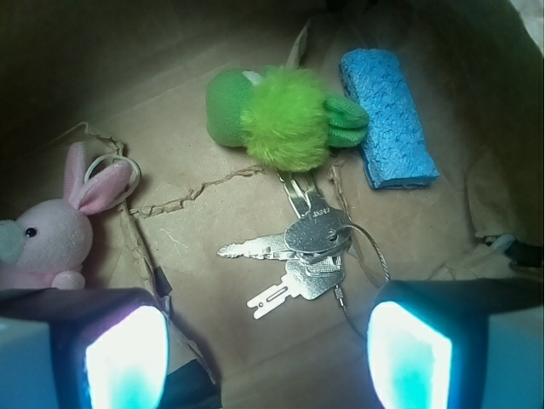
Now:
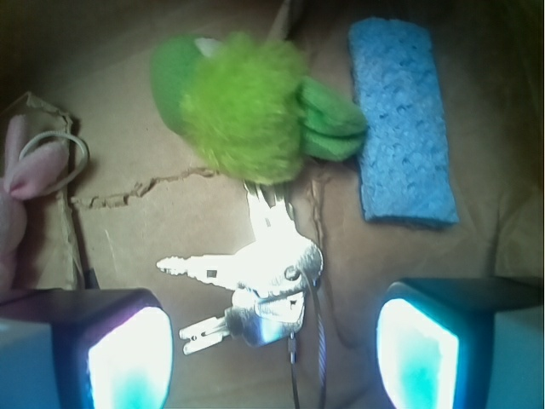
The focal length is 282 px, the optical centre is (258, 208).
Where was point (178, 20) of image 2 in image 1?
[204, 59]
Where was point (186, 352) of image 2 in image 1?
[256, 317]
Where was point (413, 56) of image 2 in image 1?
[389, 71]
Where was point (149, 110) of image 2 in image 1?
[190, 131]
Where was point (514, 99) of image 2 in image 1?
[459, 91]
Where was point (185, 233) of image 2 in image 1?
[237, 222]
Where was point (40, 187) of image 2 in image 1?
[109, 200]
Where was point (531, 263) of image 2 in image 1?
[494, 197]
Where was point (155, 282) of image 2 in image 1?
[217, 267]
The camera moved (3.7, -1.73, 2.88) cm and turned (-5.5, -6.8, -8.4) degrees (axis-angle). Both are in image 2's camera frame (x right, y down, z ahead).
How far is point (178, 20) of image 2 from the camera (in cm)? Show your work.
Same point in image 1: (204, 59)
Lens distortion: too large to triangulate
Depth: about 12.1 cm
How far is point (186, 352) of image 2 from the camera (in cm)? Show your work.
Same point in image 1: (256, 317)
Lens distortion: small
Corrected for the turn = (256, 317) rotated by (5.5, 6.8, 8.4) degrees = (275, 288)
Shift in x = 275 - 186 = 89 px
Pixels from centre = 275 - 258 = 17 px
Depth = (focal length * move right - pixels from centre * move ahead) / shift = (282 * 3.7 - 17 * 2.88) / 89 = (1043.4 - 48.96) / 89 = 994.44 / 89 = 11.2 cm
